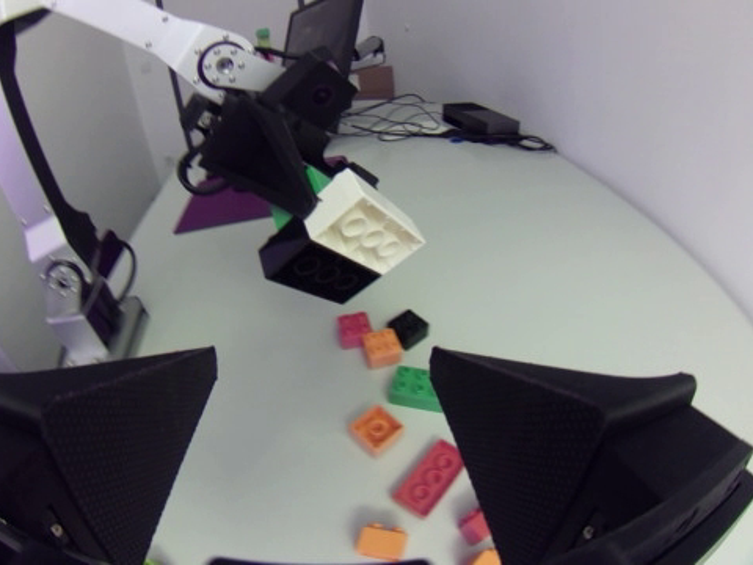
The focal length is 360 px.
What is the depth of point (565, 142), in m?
0.711
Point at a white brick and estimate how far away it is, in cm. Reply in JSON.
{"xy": [367, 234], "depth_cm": 17.6}
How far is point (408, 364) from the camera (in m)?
0.332
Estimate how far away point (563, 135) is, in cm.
70.8
